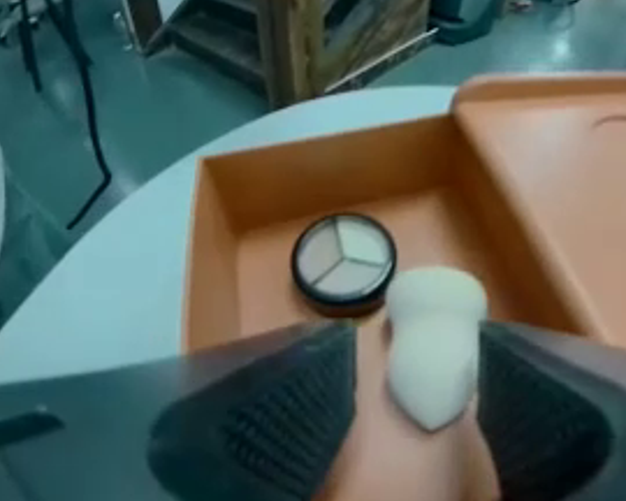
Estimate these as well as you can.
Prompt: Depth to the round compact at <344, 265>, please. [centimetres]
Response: 16.6 centimetres.

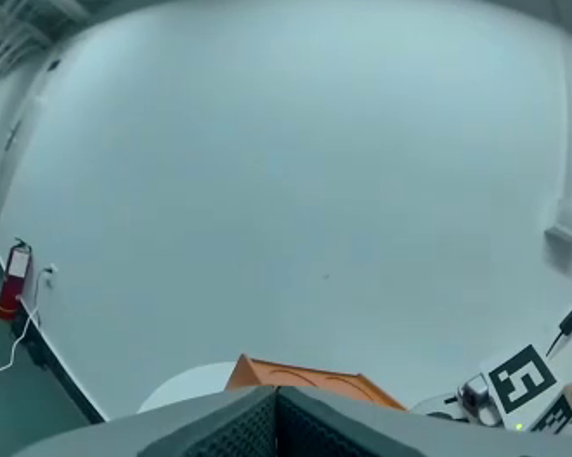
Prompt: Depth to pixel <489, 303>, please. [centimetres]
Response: 52.7 centimetres.

